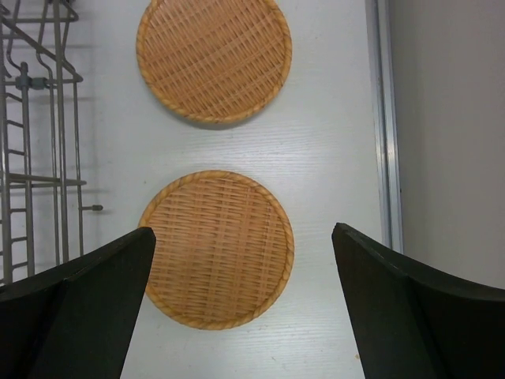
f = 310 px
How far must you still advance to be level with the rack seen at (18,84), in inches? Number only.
8
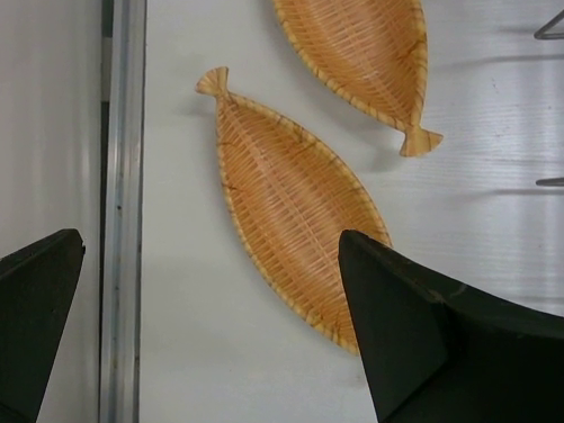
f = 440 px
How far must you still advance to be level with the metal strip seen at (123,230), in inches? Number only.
7
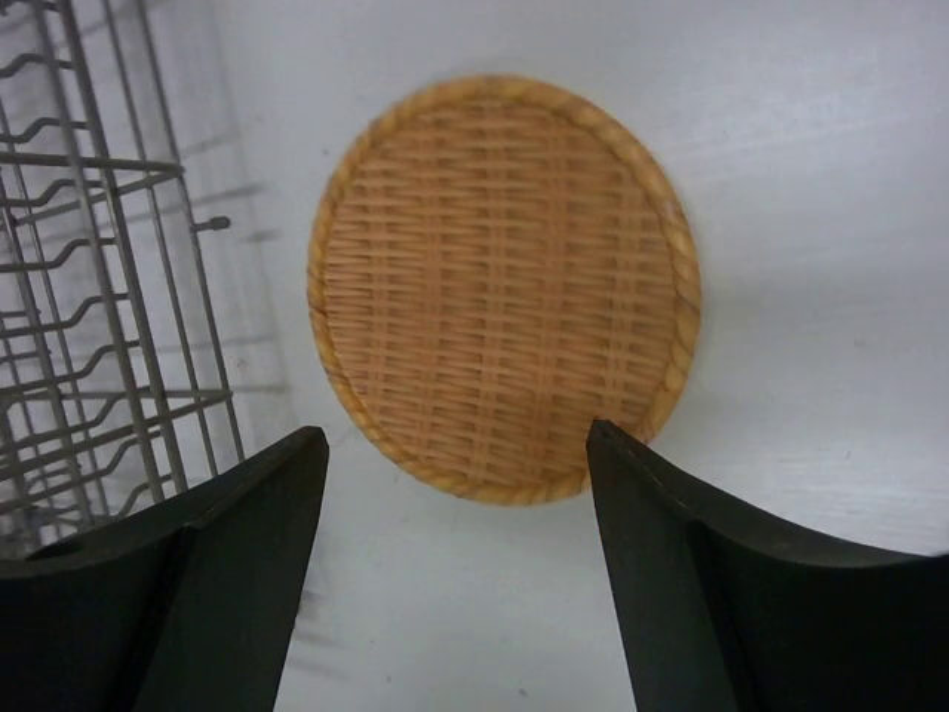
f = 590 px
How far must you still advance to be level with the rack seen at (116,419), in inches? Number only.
5
